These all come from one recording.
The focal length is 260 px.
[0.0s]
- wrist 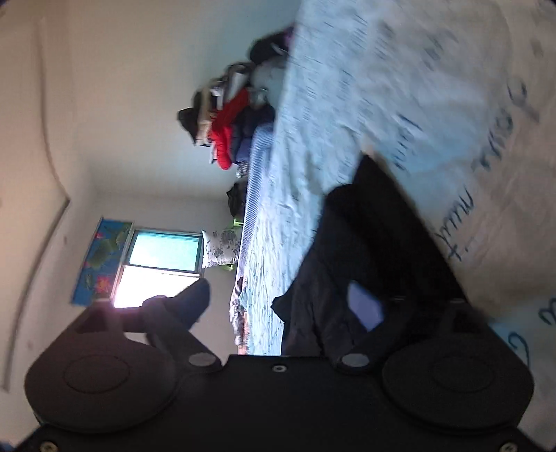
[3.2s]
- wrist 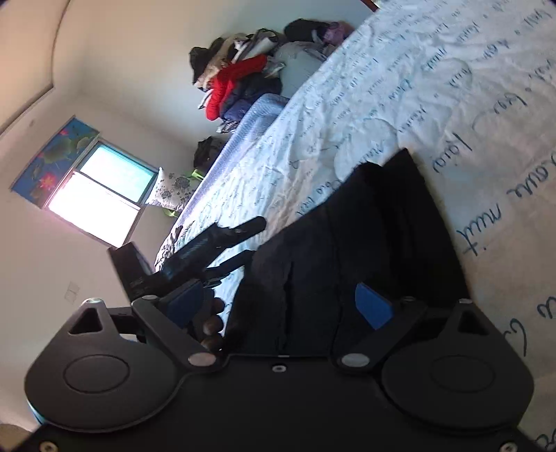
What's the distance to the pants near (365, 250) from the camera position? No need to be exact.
about 17cm
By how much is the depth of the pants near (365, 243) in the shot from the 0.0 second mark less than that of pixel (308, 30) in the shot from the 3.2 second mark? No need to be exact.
157cm
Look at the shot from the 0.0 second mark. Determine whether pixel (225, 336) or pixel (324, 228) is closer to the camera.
pixel (324, 228)
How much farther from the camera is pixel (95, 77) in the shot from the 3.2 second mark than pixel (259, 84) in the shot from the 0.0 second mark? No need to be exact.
31cm
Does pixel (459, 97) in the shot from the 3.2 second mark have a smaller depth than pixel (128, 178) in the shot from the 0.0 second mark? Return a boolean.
true
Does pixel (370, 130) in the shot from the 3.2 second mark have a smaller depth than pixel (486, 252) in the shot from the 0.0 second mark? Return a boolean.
false
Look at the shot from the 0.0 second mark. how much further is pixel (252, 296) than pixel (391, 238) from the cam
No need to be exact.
about 77cm
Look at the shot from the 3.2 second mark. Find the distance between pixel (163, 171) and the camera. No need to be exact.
about 252cm
